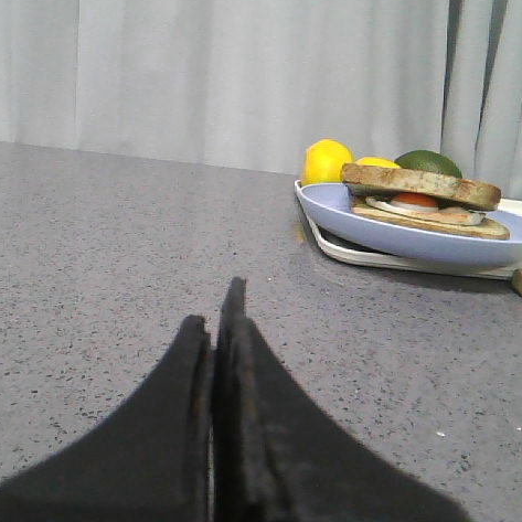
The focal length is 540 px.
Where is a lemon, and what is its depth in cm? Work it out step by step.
Pixel: (325, 160)
Endpoints: (304, 163), (353, 157)
Size in the image = √((353 - 304)² + (163 - 157)²) = 49 px
Physical size ≈ 5.8 cm
Depth = focal length · physical size / size in the image = 540 · 5.8 / 49 = 63.9 cm
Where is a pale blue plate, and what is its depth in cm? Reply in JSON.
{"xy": [400, 228], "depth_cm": 42.3}
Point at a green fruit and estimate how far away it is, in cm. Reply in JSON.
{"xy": [429, 160], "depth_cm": 64.9}
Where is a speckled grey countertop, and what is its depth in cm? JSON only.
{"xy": [48, 269], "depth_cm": 39.4}
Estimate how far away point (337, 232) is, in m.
0.462
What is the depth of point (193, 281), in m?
0.398
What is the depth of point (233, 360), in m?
0.100
